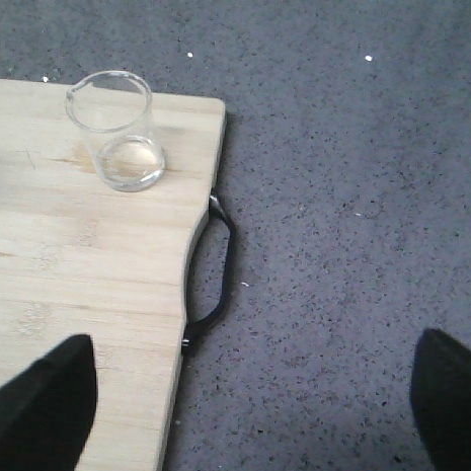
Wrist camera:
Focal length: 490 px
Centering the tool tip on the black handle at (195, 329) calls for a sideways translation of 3.6 cm left.
The fingertips would come level with the black handle at (195, 329) after a forward move of 14.6 cm.
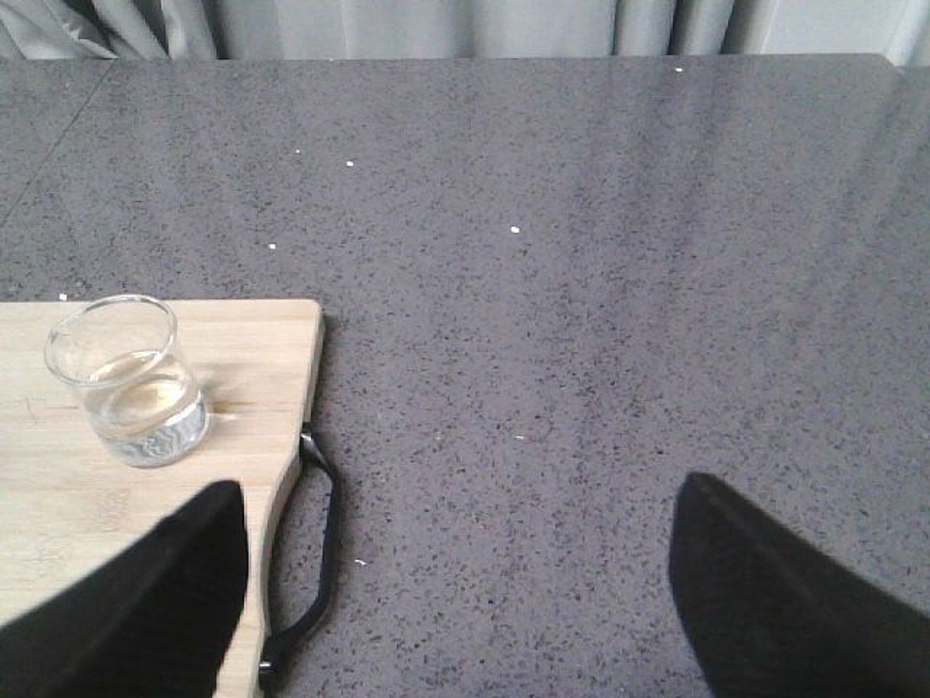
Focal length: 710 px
Centering the tool tip on the black handle at (279, 643) calls for a sideways translation of 6.9 cm left.
The fingertips would come level with the black handle at (279, 643) after a forward move of 10.7 cm.
